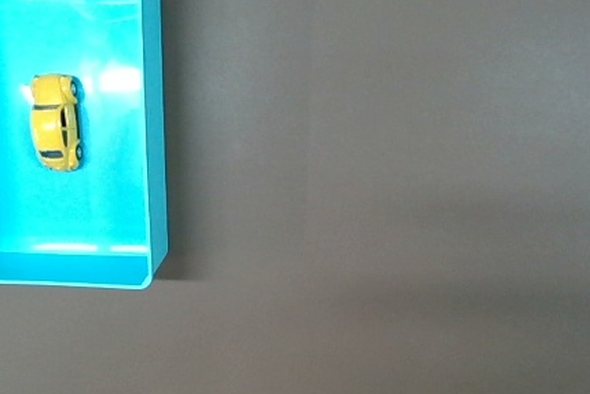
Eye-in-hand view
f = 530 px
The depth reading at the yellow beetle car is 58.3 cm.
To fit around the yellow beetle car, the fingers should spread 4.9 cm.
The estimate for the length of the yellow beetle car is 10.3 cm.
